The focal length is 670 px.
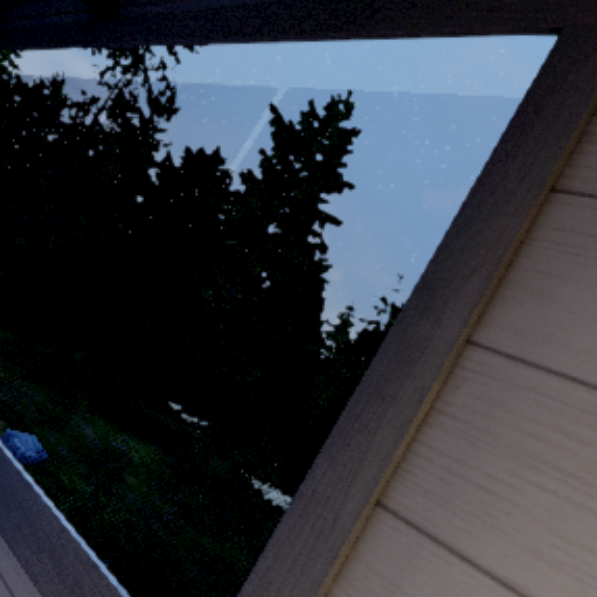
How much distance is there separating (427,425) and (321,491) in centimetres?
15

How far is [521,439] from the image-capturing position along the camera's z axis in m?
0.70

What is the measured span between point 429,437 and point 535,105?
46cm

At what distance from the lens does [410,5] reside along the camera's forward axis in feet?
3.81

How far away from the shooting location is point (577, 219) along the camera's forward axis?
0.79 m

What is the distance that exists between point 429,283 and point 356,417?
0.19m

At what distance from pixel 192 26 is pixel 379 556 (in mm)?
1360

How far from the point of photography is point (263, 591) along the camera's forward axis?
0.77 m

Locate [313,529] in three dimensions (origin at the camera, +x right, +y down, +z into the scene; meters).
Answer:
(0.02, 0.27, 0.77)

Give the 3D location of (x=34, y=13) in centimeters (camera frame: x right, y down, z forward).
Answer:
(-98, -105, 253)

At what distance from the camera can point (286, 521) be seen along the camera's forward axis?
2.62ft

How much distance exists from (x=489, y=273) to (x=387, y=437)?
23 centimetres

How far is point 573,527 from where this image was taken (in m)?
0.63

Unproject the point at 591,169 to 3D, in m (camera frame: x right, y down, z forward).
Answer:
(0.36, -0.15, 0.82)

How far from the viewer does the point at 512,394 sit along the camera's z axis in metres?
0.73

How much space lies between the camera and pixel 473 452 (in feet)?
2.38

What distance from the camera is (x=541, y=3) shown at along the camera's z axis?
98 cm
